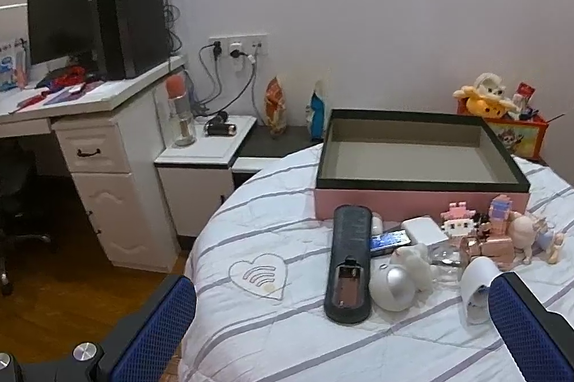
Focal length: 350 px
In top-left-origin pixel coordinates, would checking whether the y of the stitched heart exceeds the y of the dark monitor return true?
yes
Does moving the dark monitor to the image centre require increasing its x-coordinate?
yes
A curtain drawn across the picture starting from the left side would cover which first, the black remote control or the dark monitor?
the dark monitor
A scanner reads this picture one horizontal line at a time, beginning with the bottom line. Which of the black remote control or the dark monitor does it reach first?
the black remote control
